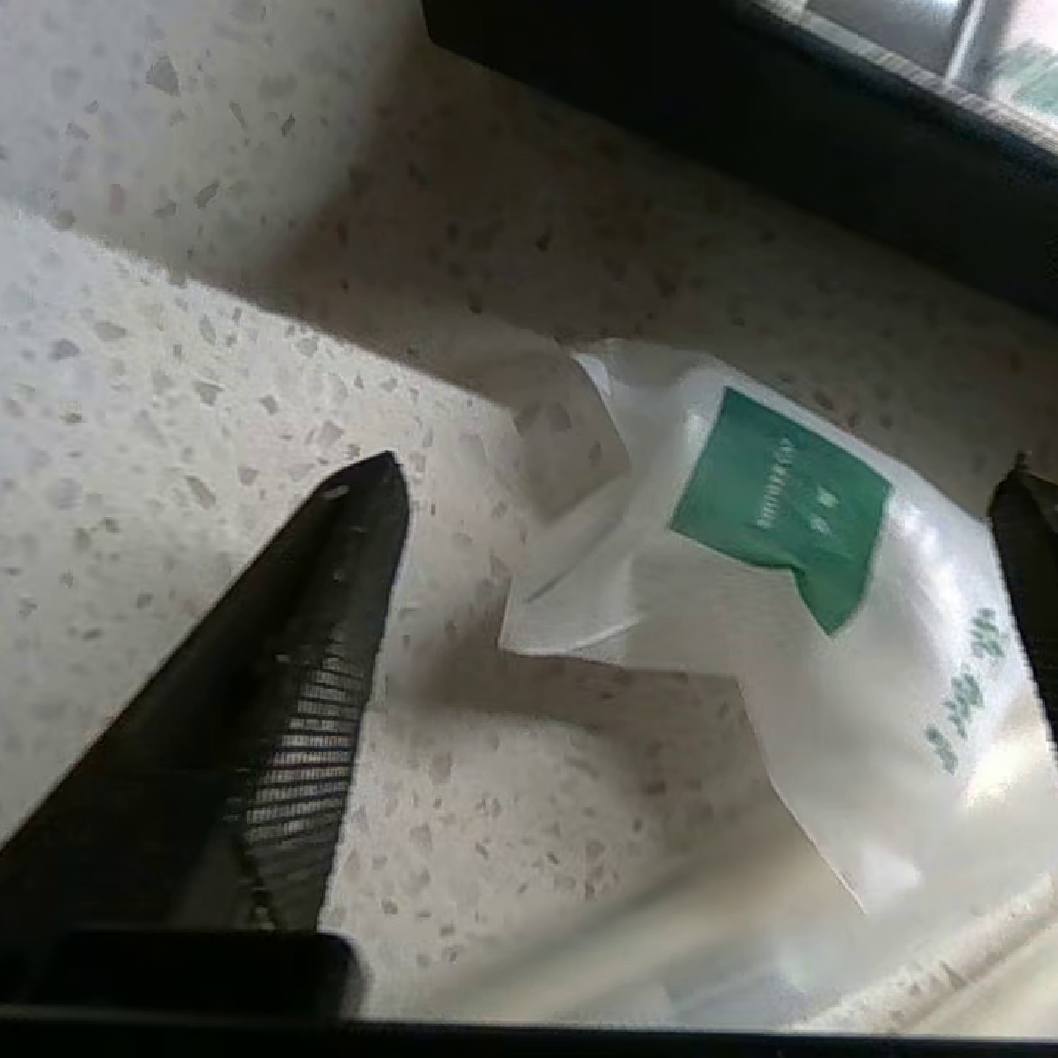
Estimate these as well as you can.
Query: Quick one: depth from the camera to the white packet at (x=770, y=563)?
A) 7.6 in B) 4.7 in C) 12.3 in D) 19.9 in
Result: B
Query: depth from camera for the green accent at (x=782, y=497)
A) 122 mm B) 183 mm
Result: A
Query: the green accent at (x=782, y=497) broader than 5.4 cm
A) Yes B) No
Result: B
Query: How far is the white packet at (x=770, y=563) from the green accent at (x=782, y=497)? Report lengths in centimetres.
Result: 0.9 cm.
